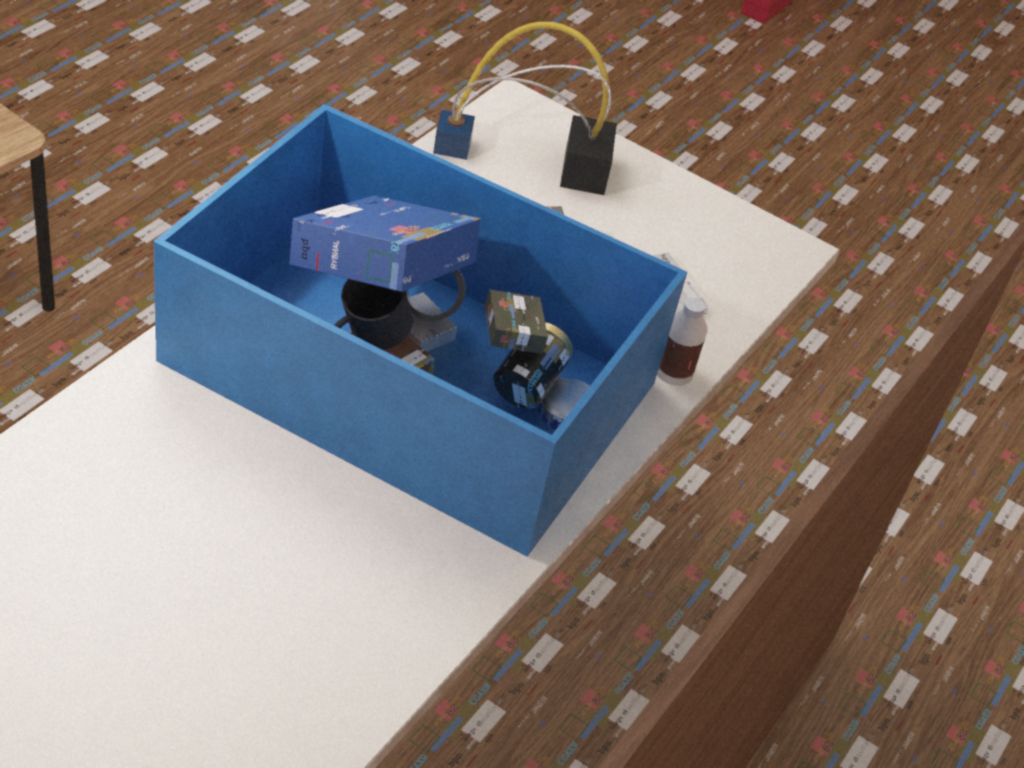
(1) I'd like the distance from the camera to the mug located at (376, 314). Give it in feet. Answer in JSON.
Solution: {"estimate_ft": 7.2}
(2) Looking at this photo, would you say the jar located at (533, 370) is nearer to the camera than pixel (690, 437)? Answer in JSON.
Solution: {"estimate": true}
(3) In three-dimensional space, how far apart are pixel (467, 353) and pixel (593, 110) (feet)? Answer in JSON.
Solution: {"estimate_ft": 7.1}
(4) Which is the closer of the two, the box located at (515, 321) or pixel (589, 136)? Answer in JSON.
Solution: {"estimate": "box located at (515, 321)"}
(5) Give me the range from the camera to pixel (467, 353). Give it in feet. Answer in JSON.
Solution: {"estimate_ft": 7.6}
(6) Can you tell how far pixel (593, 110) is from the camera (feet)? Answer in JSON.
Solution: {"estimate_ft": 14.2}
(7) Out of pixel (430, 135) and pixel (562, 394), which one is the farther away? Answer in JSON.
Solution: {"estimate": "pixel (430, 135)"}
